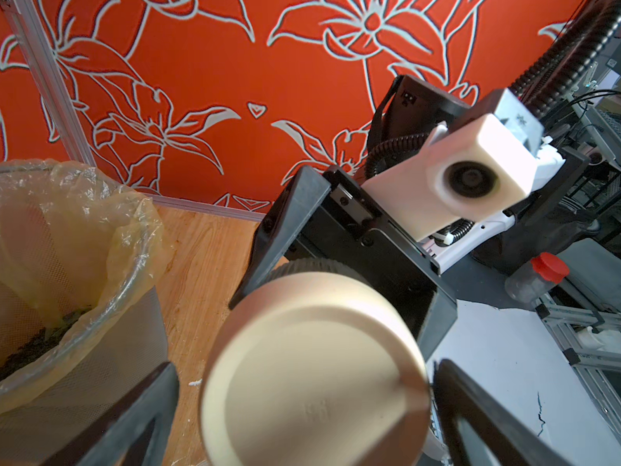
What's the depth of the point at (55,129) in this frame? Approx. 58.8 centimeters
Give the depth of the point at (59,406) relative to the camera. Approx. 25.0 centimeters
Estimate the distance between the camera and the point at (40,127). Approx. 55.3 centimeters
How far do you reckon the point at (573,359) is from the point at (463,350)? Approx. 27.6 centimeters
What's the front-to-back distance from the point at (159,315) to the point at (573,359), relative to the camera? Approx. 25.4 centimeters
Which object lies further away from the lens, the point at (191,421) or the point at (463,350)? The point at (463,350)
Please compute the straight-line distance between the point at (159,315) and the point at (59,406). Approx. 13.4 centimeters
